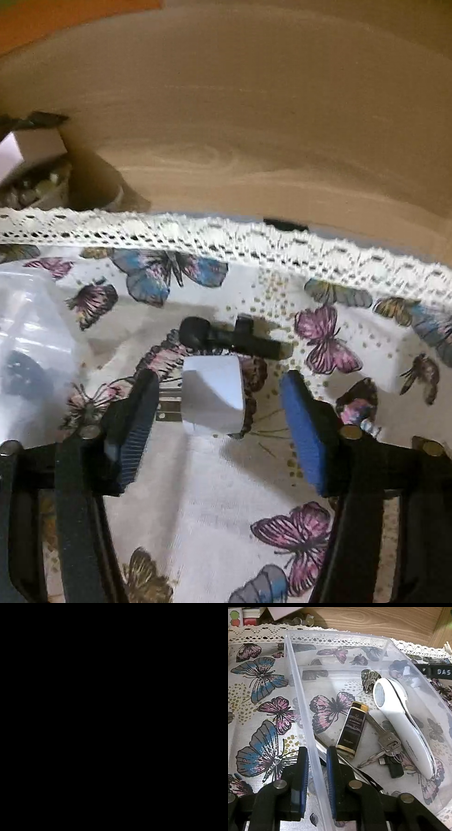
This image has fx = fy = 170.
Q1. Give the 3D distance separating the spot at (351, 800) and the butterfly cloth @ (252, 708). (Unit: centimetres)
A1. 17.1 cm.

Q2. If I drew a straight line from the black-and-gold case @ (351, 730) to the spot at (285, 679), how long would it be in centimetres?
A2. 12.3 cm.

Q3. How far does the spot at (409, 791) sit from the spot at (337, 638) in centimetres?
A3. 21.1 cm.

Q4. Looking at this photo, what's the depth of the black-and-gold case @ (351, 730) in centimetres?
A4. 18.4 cm.

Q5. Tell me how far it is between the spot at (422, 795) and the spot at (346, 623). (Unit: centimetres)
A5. 40.2 cm.

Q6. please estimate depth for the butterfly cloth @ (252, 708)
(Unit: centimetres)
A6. 18.9 cm.

